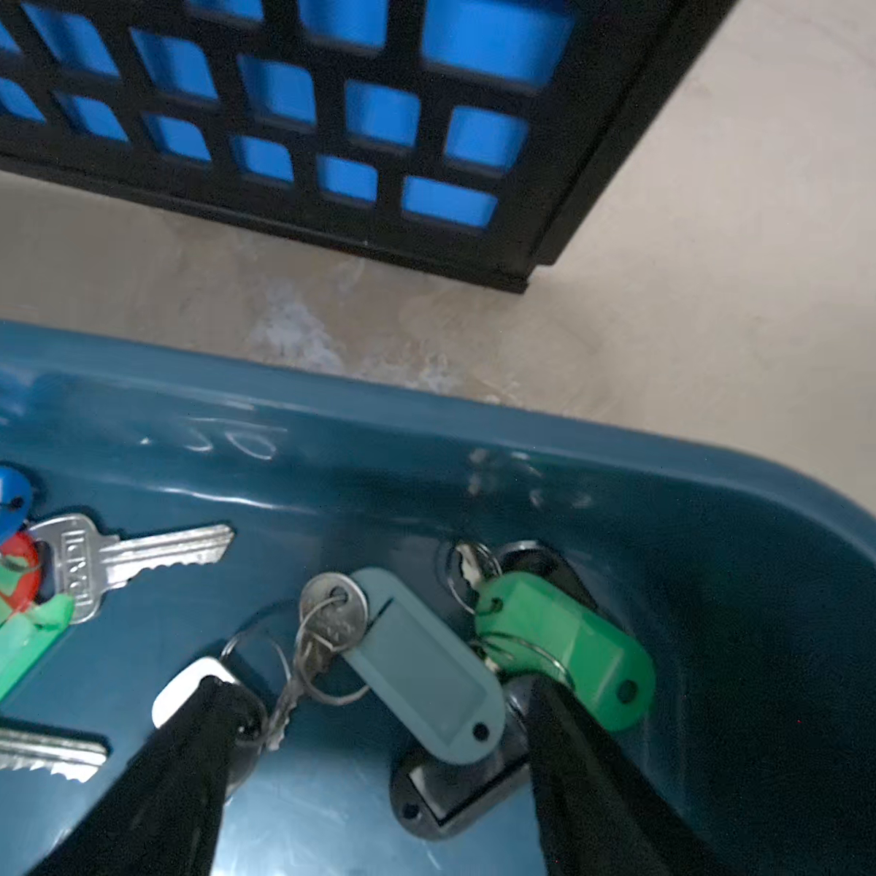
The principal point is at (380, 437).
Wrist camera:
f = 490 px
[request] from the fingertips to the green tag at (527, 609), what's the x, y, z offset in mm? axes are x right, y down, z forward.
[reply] (36, -10, 25)
